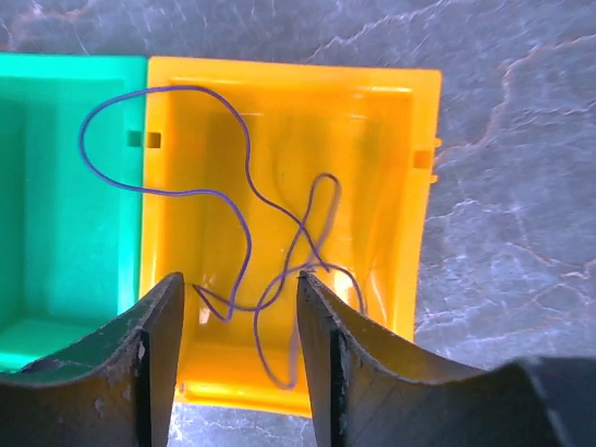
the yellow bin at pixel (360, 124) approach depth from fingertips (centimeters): 12
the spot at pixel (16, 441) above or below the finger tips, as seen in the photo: below
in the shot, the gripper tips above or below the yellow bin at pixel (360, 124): below
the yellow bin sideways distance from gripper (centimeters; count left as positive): -7
